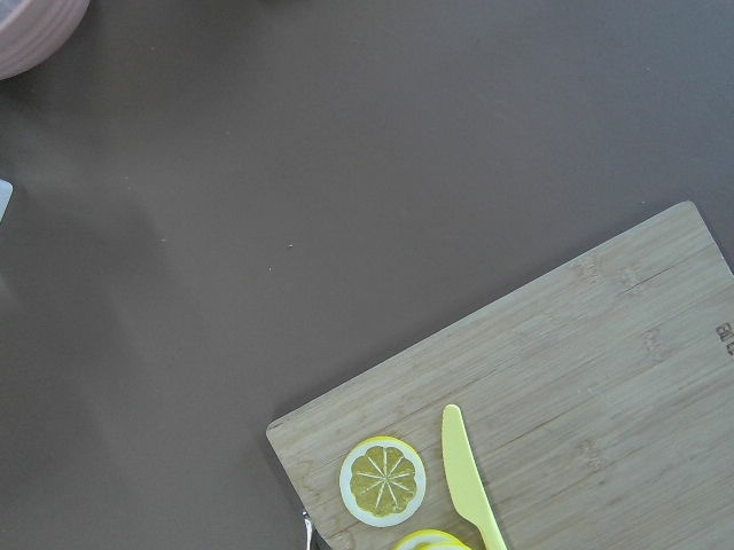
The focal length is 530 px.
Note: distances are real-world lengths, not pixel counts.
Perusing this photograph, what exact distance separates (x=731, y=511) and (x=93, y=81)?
0.535 metres

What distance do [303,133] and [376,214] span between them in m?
0.079

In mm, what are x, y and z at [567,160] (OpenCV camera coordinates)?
(142, -83, 379)

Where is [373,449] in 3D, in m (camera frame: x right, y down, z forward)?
(0.004, 0.115, 0.357)

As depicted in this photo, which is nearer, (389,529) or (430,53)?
(389,529)

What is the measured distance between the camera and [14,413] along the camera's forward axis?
1.247 feet

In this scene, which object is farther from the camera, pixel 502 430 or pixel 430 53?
pixel 430 53

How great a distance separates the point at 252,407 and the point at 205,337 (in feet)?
0.196

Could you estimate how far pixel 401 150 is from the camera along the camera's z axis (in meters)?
0.381

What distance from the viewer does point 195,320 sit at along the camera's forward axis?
38.0 cm

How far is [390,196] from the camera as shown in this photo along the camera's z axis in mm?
380

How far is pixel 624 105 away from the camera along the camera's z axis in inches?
14.93

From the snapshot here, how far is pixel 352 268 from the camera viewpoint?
379mm

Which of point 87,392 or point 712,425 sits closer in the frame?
point 712,425

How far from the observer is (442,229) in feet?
1.242

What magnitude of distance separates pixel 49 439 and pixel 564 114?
1.424 ft

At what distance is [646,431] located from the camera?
0.357 metres

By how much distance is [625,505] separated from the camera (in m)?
0.356

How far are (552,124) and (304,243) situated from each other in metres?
0.196

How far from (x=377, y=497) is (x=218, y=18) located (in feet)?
1.164

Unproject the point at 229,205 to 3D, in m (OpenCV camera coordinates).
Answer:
(-0.098, -0.052, 0.382)
